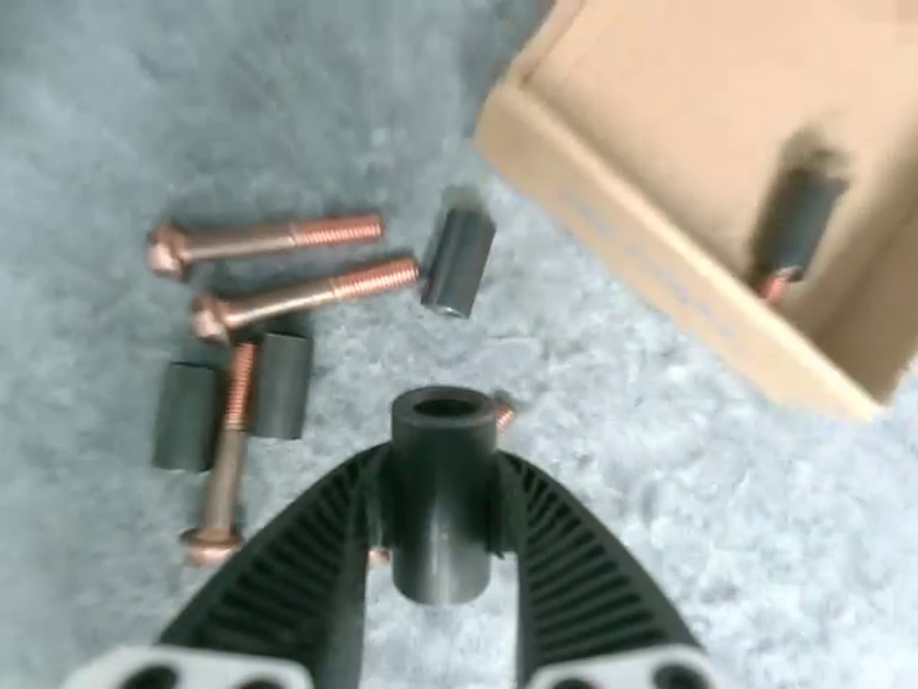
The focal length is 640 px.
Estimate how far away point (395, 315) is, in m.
0.226
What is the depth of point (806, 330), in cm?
24.4
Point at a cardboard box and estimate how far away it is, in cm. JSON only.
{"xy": [649, 118], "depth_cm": 23.5}
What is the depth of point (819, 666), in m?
0.248
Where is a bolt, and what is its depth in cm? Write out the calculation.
Pixel: (174, 250)
Endpoints: (148, 252), (348, 243)
Span in pixels = sqrt((348 - 148)**2 + (252 - 243)**2) = 200 px
True span ~ 6.2 cm
Distance = focal length * true span / span in pixels = 640 * 6.2 / 200 = 19.8 cm
